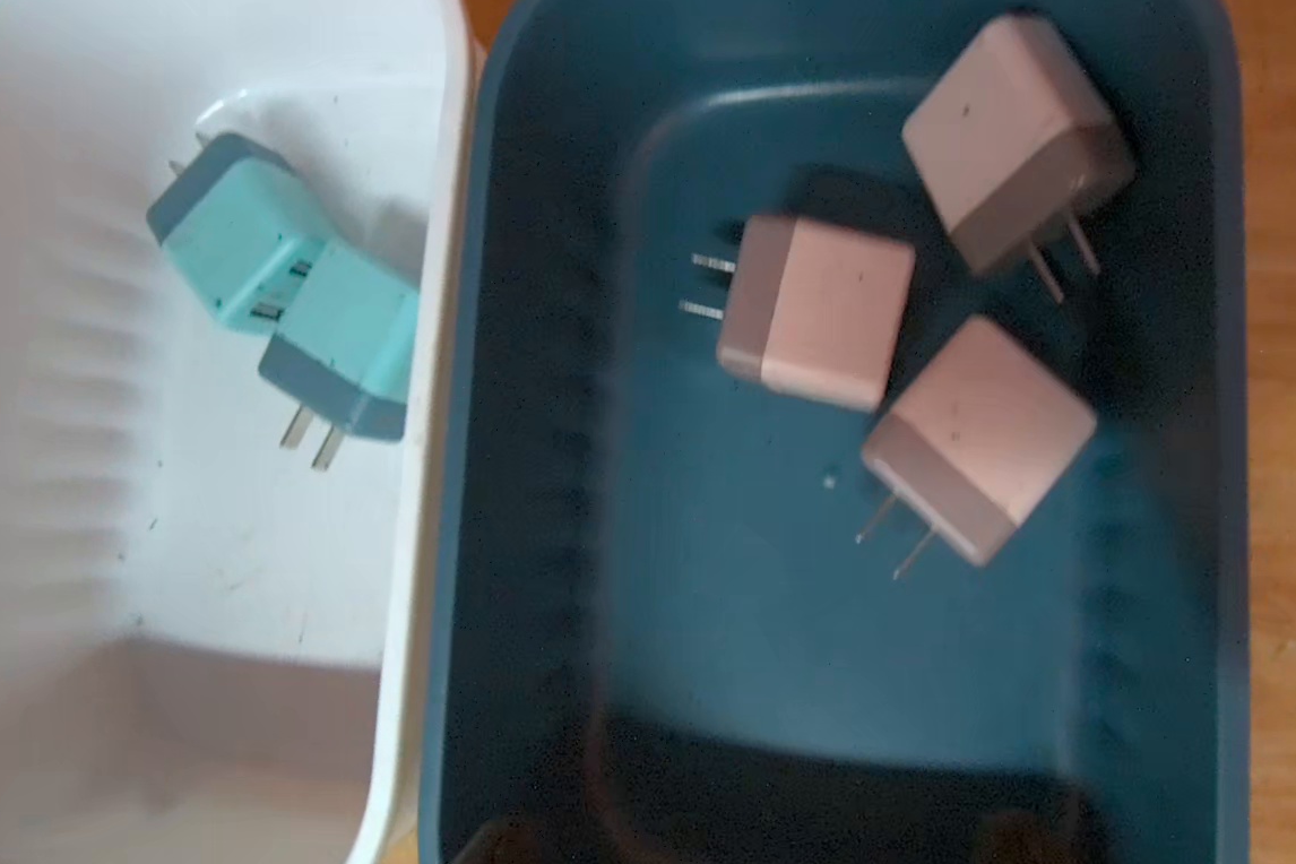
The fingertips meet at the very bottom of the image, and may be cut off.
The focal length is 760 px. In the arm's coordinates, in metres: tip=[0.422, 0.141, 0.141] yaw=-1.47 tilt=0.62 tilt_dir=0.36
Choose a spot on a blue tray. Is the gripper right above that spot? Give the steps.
Blue tray: at (760, 726)
Where the gripper would land: (840, 678)
Error right in the image ~ -0.023 m
Error up in the image ~ -0.014 m
Image right, in the arm's axes = (cos(yaw), sin(yaw)) = (cos(-1.47), sin(-1.47)) = (0.101, -0.995)
Image up, in the arm's axes = (-sin(yaw), cos(yaw)) = (0.995, 0.101)
Move = error right * image right + error up * image up = -0.023 * (0.101, -0.995) + (-0.014) * (0.995, 0.101) = (-0.016, 0.021) m
New position = tip + move = (0.422, 0.141) + (-0.016, 0.021) = (0.406, 0.162) m
Length of the move = sqrt((-0.016)**2 + 0.021**2) = 0.026 m
Lined up (within 0.02 m)? 0.026 >= 0.02, so no
